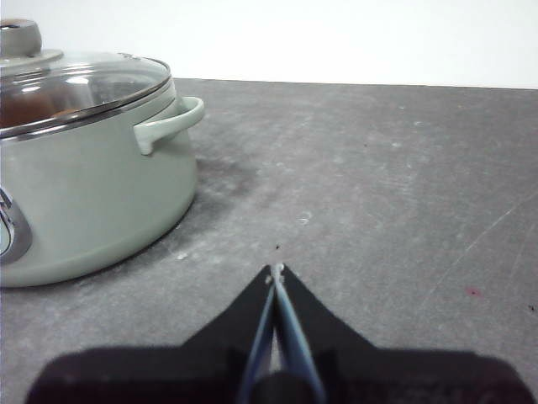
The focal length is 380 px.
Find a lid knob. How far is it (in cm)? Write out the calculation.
Pixel: (19, 34)
Opposite edges: (20, 19), (20, 56)
Apparent span = 56 − 19 = 37 px
Actual span ≈ 3.0 cm
Depth = focal length × actual span ÷ apparent span = 380 × 3.0 ÷ 37 = 30.8 cm
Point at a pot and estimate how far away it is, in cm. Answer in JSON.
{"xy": [99, 163], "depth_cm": 27.8}
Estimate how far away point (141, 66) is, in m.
0.383
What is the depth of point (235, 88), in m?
0.811
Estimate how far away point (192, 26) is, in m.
0.846
